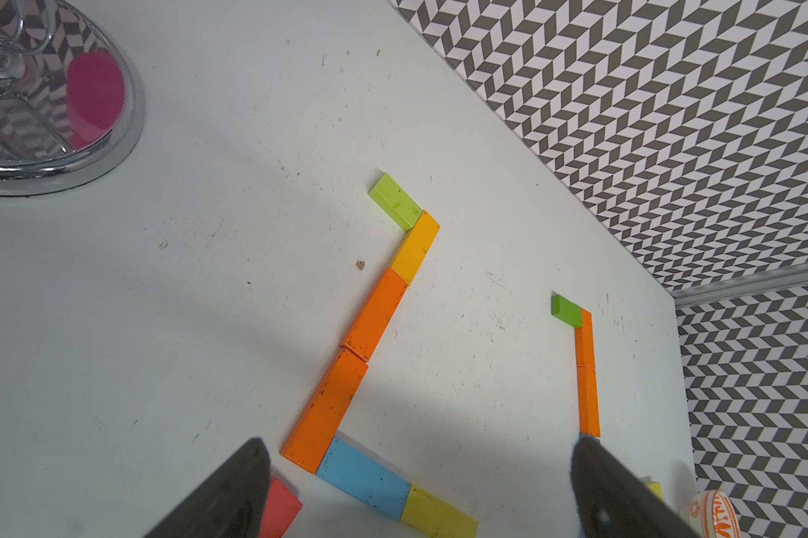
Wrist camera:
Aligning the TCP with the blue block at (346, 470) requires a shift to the left.
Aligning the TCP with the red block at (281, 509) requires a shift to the left.
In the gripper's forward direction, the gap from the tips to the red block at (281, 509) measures 8.0cm.
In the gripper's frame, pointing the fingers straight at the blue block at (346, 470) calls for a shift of 4.8cm to the left and 18.9cm down.
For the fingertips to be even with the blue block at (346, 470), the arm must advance 11.4cm.
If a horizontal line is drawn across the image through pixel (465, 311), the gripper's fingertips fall below it.
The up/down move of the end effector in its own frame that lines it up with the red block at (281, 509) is 17.9cm down.
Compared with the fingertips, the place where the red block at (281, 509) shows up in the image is lower.
